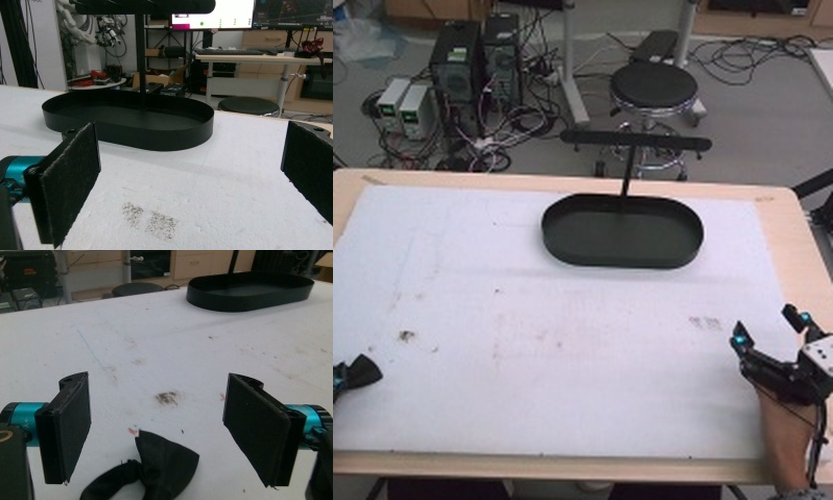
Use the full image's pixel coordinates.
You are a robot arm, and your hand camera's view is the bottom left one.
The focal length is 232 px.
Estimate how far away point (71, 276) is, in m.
1.78
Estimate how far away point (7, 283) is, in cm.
240.6
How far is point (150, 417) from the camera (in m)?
0.21
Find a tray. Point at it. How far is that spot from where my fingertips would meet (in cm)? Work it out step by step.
Where the fingertips would meet: at (154, 392), depth ≈ 11.4 cm
Tray: at (250, 300), depth ≈ 41.7 cm
Forward = object depth - fingertip depth = 41.7 - 11.4 = 30.3 cm
Right of the fingertips ≈ 20.0 cm
Down from the fingertips ≈ -14.8 cm
Total distance = √(forward² + right² + down²) = √(30.3² + 20.0² + (-14.8)²) = 39.2 cm
